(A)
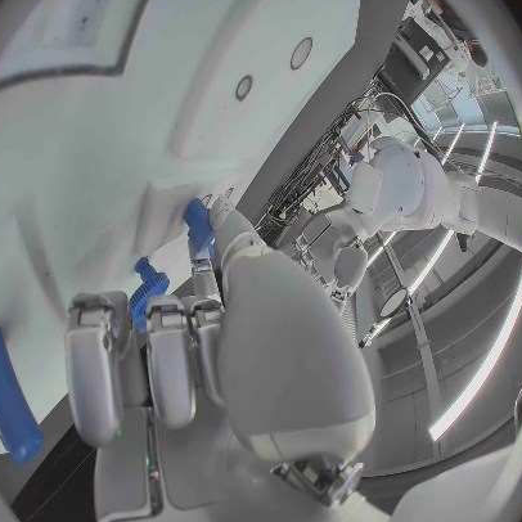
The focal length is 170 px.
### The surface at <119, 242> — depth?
Around 86 millimeters.

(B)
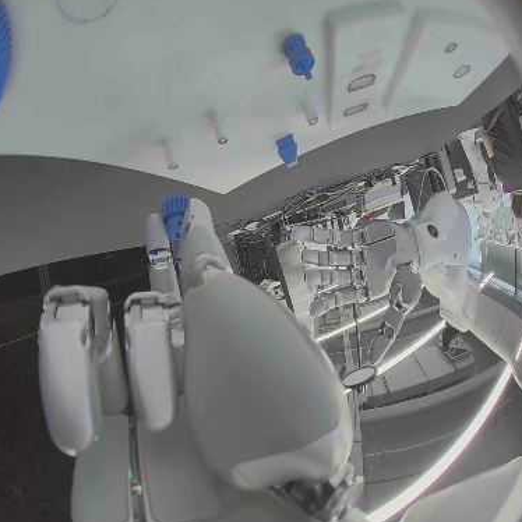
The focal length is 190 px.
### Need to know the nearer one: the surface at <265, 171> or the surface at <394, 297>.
That would be the surface at <394, 297>.

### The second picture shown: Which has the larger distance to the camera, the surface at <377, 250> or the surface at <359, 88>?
The surface at <377, 250>, by depth.

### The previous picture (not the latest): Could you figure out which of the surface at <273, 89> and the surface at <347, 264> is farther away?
The surface at <347, 264>, it's more distant.

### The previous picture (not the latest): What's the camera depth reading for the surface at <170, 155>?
Roughly 81 millimeters.

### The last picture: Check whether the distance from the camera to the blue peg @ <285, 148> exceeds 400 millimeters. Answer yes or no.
no

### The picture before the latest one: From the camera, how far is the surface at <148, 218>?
91 millimeters, roughly.

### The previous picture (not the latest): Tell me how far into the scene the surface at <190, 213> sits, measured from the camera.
It's 122 millimeters away.

